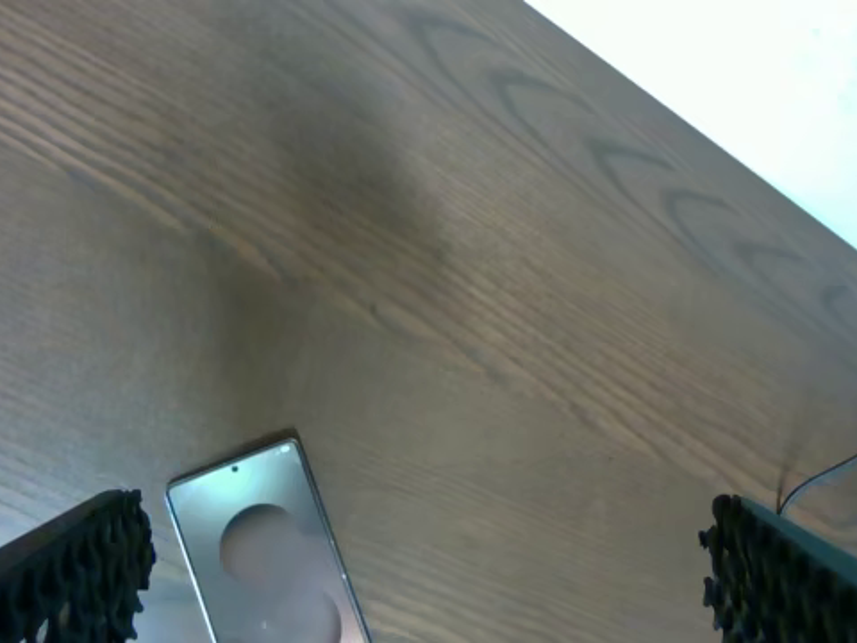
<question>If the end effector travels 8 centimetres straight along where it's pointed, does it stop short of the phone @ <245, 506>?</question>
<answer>Yes</answer>
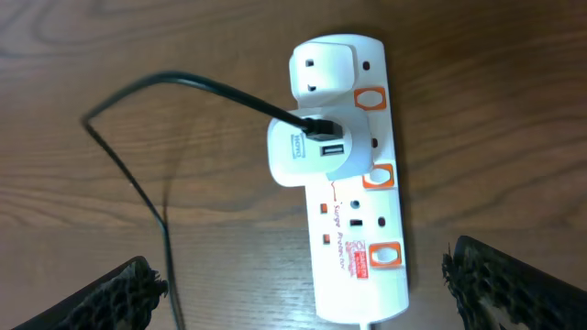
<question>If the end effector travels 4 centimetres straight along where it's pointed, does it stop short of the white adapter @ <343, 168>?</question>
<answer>Yes</answer>
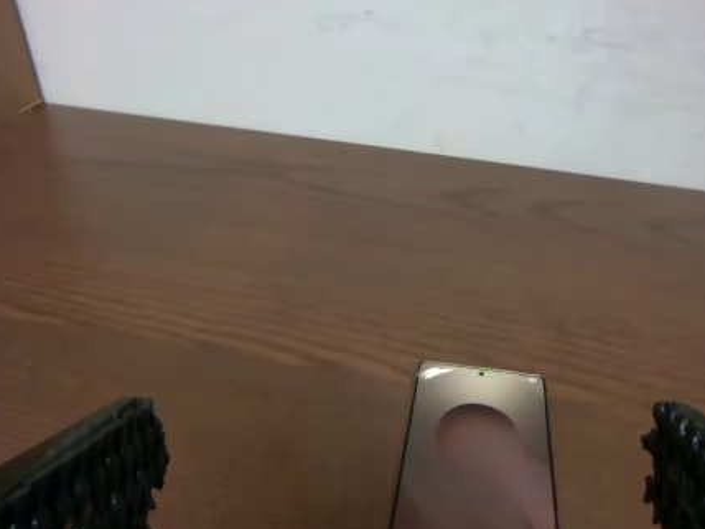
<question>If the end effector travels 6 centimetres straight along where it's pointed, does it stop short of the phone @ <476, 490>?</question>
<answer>Yes</answer>
